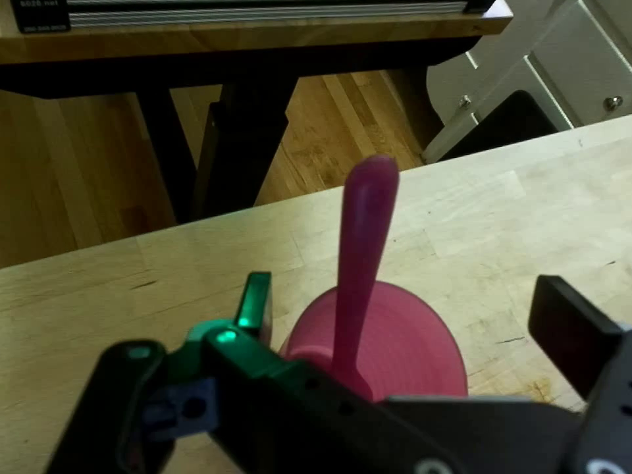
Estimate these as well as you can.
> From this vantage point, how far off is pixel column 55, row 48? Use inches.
Approx. 15.8 inches
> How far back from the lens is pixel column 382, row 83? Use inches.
Approx. 64.5 inches
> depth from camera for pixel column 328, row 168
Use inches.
Approx. 56.1 inches
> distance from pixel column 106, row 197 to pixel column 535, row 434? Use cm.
Approx. 122.7 centimeters
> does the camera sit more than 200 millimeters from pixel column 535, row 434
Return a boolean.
False
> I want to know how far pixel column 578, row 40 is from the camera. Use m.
Approx. 1.017 meters
